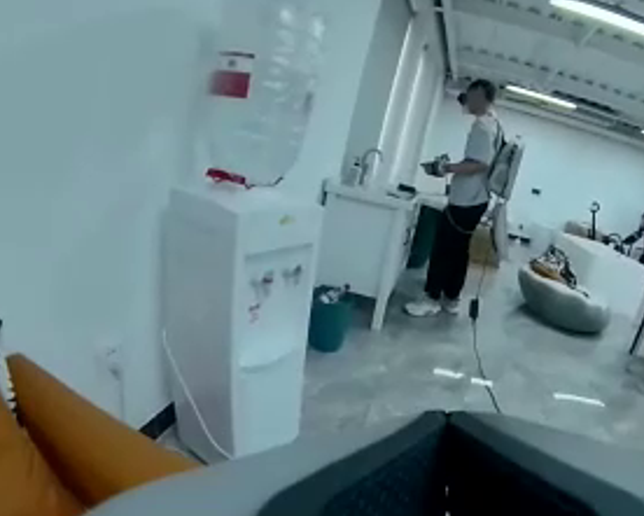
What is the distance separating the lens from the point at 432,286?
8.009 feet

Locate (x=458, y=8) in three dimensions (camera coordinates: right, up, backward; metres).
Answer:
(1.266, 2.676, -3.038)

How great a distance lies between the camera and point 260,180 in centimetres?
88.8

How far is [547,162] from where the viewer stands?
3.812 metres

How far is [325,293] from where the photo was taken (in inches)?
72.09

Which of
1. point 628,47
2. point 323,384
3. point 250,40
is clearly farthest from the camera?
point 628,47

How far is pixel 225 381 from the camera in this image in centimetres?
89.7

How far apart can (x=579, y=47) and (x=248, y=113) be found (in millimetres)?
3759

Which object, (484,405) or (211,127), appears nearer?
(211,127)

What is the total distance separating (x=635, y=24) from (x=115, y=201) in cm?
334.1

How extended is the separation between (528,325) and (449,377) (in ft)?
3.843

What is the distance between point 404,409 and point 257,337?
32.61 inches

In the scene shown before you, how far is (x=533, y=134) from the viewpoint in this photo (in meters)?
3.836

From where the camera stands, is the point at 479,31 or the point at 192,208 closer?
the point at 192,208

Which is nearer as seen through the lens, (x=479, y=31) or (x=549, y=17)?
(x=549, y=17)

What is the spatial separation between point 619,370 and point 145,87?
2819 millimetres

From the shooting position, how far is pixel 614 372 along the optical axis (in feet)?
5.640

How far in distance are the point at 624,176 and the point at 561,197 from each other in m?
0.935

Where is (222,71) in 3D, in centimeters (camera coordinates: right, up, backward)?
(-24.4, 41.5, -77.7)

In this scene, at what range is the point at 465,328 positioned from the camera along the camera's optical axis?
2.242 m

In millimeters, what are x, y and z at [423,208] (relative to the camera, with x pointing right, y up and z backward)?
(829, 414, -2842)

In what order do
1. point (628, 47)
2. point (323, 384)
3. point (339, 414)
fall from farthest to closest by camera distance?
point (628, 47), point (323, 384), point (339, 414)

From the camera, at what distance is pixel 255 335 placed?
0.920 meters
